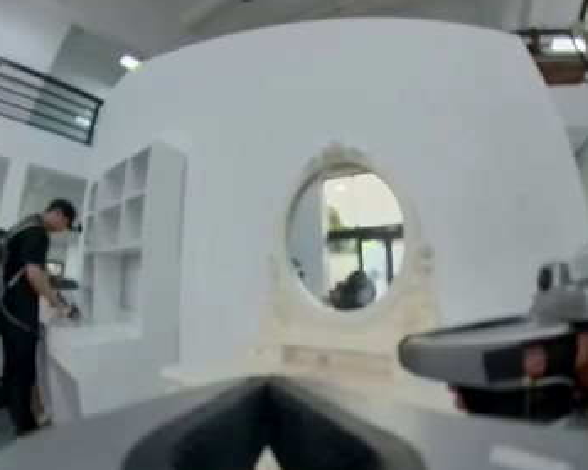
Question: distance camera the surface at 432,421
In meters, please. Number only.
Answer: 0.056

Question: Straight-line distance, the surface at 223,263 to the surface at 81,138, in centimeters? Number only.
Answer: 313.5

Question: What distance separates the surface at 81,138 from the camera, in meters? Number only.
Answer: 2.582

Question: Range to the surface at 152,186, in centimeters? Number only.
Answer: 128.5

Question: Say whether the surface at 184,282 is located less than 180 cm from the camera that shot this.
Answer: Yes

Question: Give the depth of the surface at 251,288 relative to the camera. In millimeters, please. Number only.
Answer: 1103

